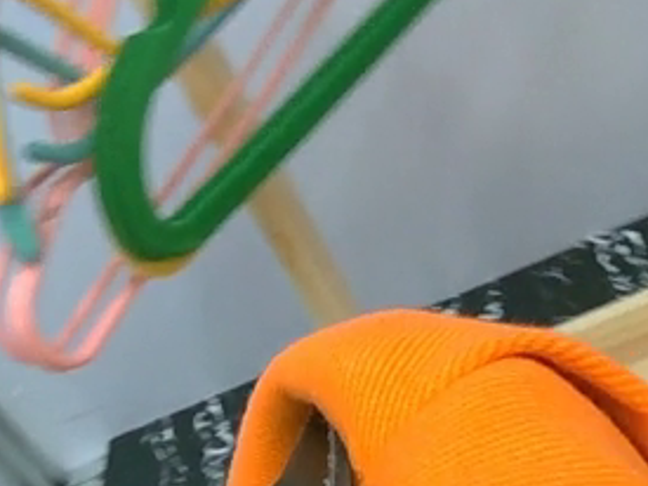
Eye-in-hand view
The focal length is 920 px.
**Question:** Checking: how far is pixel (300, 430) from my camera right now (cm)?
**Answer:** Looks like 13.0cm.

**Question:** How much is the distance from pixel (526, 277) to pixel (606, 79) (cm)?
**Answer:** Roughly 18.7cm.

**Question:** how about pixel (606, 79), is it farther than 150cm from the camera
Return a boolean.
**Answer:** false

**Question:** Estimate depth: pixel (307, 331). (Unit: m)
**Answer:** 0.847m.

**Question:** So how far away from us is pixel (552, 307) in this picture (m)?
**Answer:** 0.769m, roughly.

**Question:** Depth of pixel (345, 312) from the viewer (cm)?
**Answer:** Pixel (345, 312) sits about 48.0cm away.

